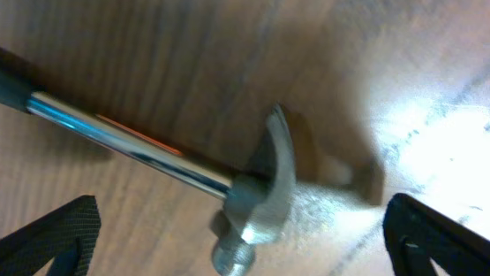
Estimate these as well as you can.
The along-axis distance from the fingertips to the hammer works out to 0.6 cm.
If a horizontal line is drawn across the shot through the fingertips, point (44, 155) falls above it.
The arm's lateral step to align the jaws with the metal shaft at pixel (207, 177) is 0.6 cm left.
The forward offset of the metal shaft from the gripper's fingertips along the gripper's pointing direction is 1.3 cm.
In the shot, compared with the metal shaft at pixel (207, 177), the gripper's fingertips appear lower.
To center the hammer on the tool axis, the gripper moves 1.0 cm right and 0.8 cm up.
